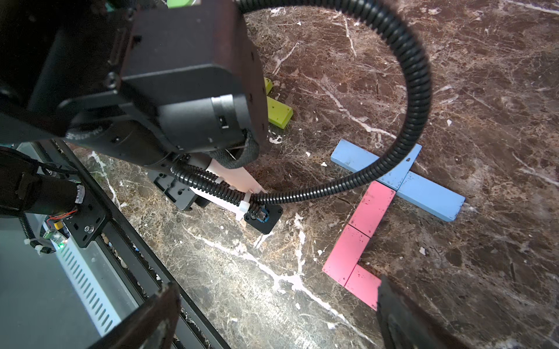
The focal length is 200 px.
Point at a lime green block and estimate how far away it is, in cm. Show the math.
Position in the image: (280, 112)
Edges: (271, 122), (281, 103)
Size in pixels = √((281 - 271)² + (122 - 103)²) = 21 px
True size ≈ 3.4 cm
Distance = focal length · true size / size in pixels = 200 · 3.4 / 21 = 32.4 cm
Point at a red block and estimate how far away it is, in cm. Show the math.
Position in the image: (364, 284)
Edges: (359, 298), (374, 275)
Size in pixels = √((374 - 359)² + (298 - 275)²) = 27 px
True size ≈ 2.9 cm
Distance = focal length · true size / size in pixels = 200 · 2.9 / 27 = 21.5 cm
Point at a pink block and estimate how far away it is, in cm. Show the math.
Position in the image: (375, 201)
Edges: (359, 230), (384, 185)
Size in pixels = √((384 - 359)² + (230 - 185)²) = 51 px
True size ≈ 6.0 cm
Distance = focal length · true size / size in pixels = 200 · 6.0 / 51 = 23.5 cm
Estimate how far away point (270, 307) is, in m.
0.249
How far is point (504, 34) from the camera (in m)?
0.263
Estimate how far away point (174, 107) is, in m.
0.104
